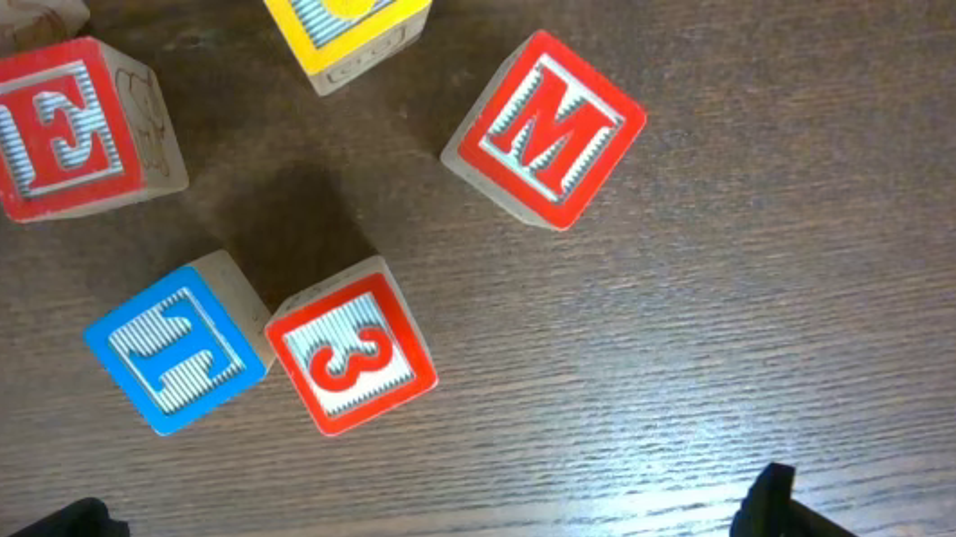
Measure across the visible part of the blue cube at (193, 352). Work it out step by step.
Actual size ≈ 3.0 cm
Edge pixels: (151, 286), (225, 401)
Apparent size = √((225 - 151)² + (401 - 286)²) = 137 px
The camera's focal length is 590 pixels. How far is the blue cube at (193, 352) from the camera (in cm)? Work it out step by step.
Distance = focal length × actual size / apparent size = 590 × 3.0 / 137 = 12.9 cm
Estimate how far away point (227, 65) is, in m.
0.144
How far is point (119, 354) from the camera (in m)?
0.129
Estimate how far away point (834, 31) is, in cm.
15.0
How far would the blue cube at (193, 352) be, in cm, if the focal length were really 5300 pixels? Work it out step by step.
Distance = focal length × actual size / apparent size = 5300 × 3.0 / 137 = 116.1 cm
